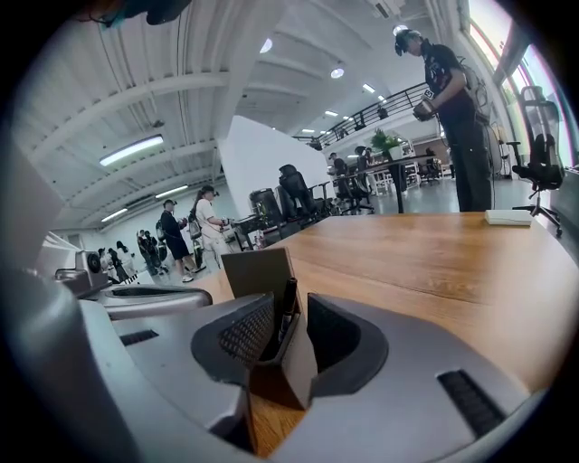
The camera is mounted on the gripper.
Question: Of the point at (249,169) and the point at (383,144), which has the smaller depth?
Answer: The point at (383,144).

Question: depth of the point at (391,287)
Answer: 20.3 cm.

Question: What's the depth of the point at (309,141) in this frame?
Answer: 595.2 cm.

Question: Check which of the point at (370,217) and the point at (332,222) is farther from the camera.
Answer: The point at (332,222).

